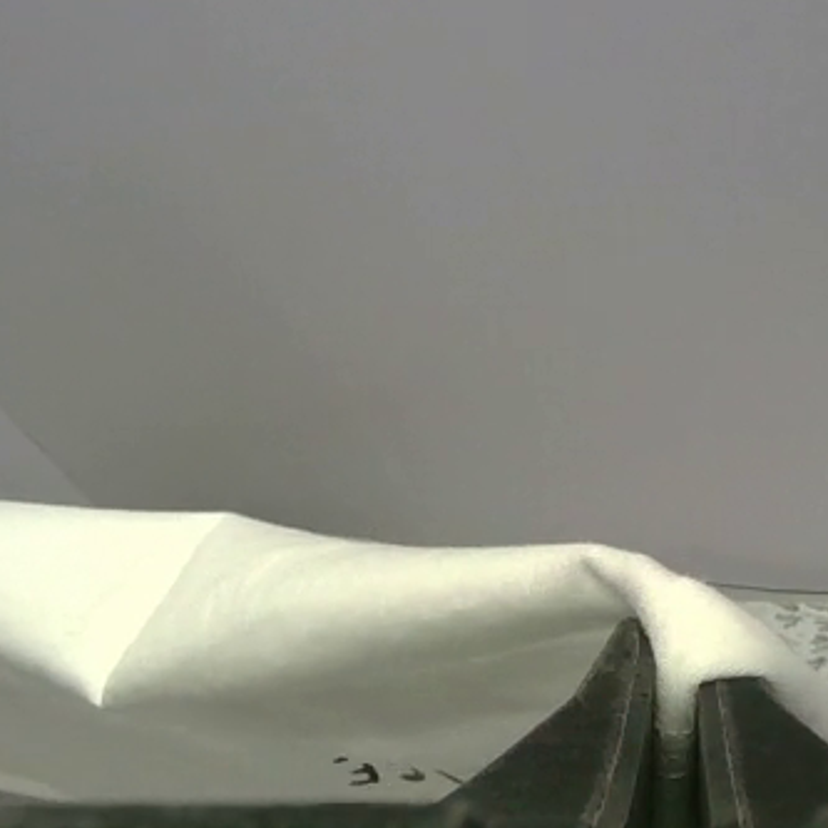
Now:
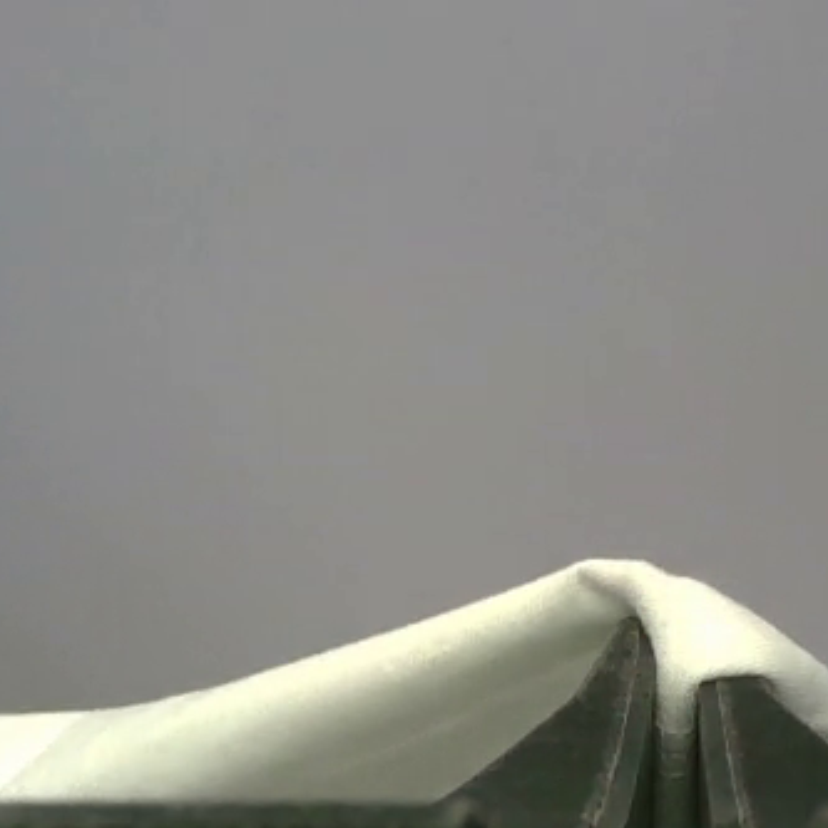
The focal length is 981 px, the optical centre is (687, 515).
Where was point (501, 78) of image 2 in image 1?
out of view
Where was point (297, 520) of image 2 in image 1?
[421, 59]
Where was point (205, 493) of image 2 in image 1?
[328, 30]
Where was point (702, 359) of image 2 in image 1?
out of view
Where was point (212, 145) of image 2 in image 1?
out of view
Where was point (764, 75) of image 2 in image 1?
out of view
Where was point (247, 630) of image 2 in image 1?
[383, 186]
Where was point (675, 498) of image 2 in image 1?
[812, 17]
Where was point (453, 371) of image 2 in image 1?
out of view
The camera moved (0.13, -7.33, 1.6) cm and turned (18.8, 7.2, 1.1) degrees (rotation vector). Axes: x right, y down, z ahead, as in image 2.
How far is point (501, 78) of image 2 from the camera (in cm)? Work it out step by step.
Match in image 1: out of view, so can't triangulate
Depth ≈ 44.9 cm
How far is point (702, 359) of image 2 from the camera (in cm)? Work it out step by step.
Match in image 1: out of view, so can't triangulate
Depth ≈ 50.9 cm
